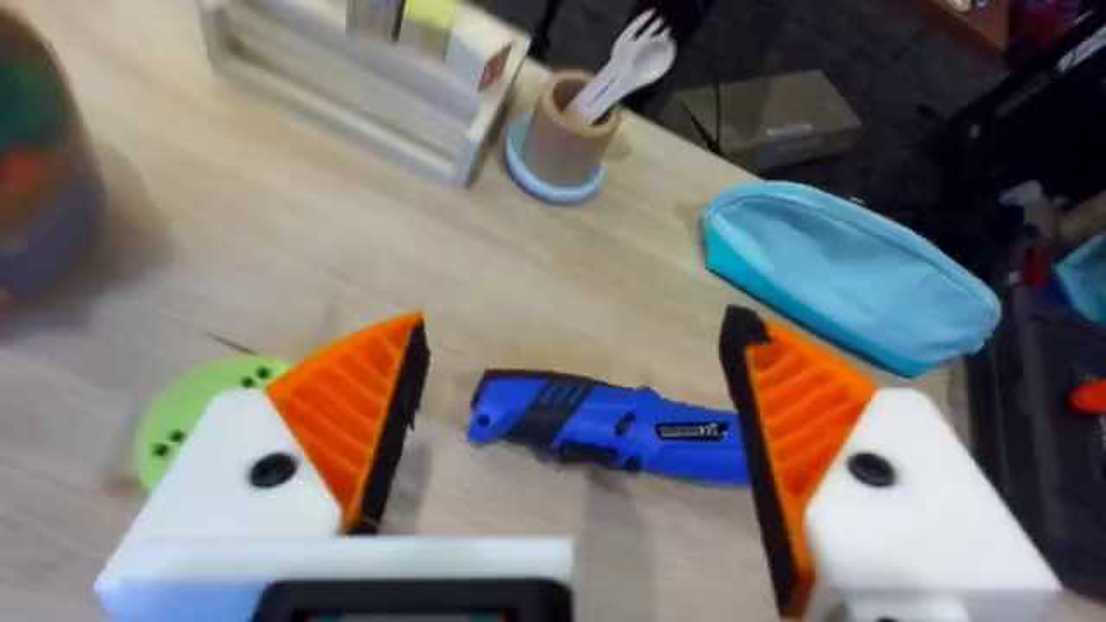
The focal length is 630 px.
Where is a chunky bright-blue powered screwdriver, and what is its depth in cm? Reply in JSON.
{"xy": [605, 424], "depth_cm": 36.7}
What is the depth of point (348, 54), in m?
0.410
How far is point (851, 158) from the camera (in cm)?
211.0
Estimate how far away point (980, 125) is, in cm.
225.5
